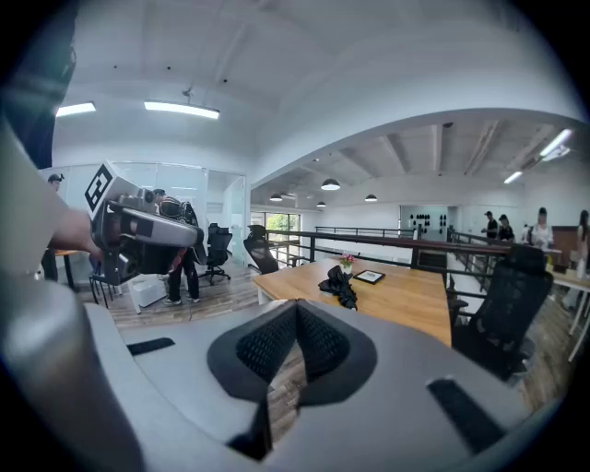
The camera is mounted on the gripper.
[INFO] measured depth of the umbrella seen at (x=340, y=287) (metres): 0.63
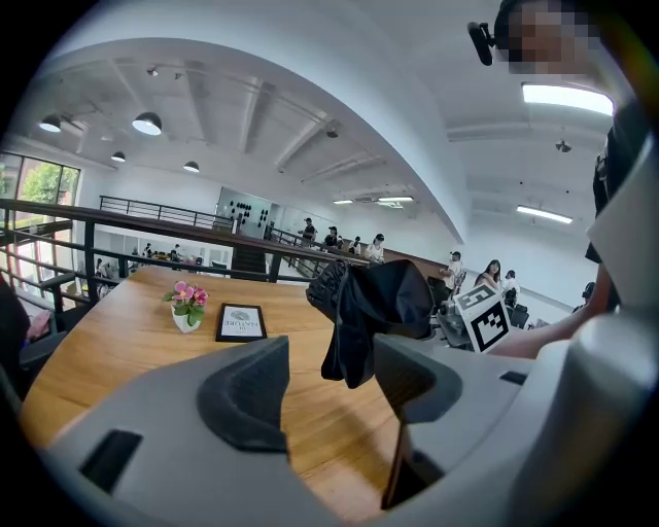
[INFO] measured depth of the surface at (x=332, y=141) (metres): 3.22
